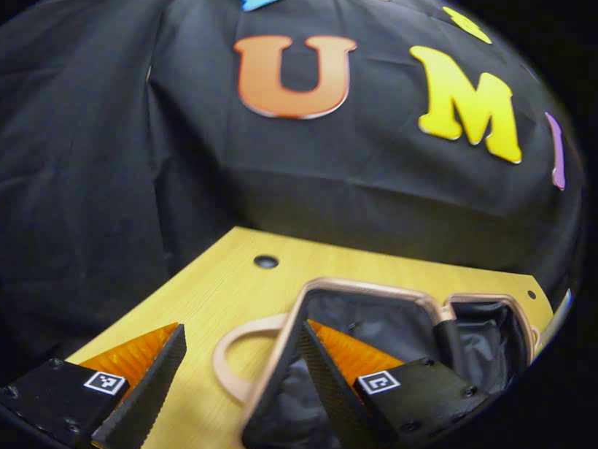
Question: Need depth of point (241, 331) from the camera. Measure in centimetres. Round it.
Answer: 24 centimetres

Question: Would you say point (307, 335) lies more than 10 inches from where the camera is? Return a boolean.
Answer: false

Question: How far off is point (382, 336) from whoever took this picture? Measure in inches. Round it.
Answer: 9 inches

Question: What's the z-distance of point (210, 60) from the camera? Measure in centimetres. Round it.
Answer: 40 centimetres

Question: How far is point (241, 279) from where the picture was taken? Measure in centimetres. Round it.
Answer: 38 centimetres

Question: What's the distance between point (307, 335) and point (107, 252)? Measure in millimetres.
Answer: 537 millimetres

